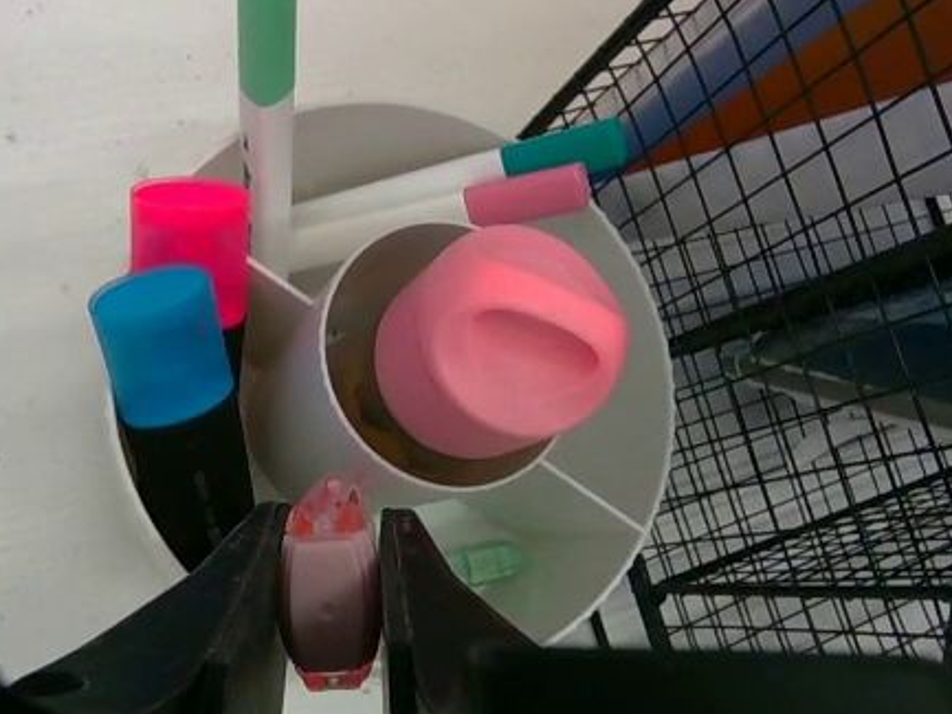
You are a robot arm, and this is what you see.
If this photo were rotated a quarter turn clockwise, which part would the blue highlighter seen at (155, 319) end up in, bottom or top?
top

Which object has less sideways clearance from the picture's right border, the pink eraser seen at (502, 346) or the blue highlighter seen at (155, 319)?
the pink eraser

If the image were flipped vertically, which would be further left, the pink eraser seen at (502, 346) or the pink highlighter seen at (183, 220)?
the pink highlighter

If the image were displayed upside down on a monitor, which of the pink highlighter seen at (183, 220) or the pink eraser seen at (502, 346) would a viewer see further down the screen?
the pink highlighter

